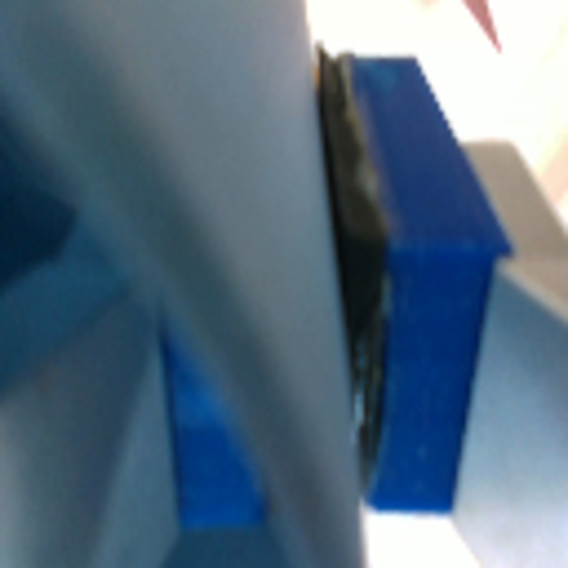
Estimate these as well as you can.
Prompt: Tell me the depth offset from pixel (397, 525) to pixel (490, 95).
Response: -11.3cm

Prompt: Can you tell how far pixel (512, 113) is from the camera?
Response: 38.2cm

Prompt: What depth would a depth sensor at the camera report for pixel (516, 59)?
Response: 37.0cm

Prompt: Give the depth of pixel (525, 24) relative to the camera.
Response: 36.4cm

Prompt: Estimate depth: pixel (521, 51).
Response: 36.9cm

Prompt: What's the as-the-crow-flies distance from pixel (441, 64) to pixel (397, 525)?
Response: 29.6cm

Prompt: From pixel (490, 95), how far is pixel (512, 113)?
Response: 2.0cm

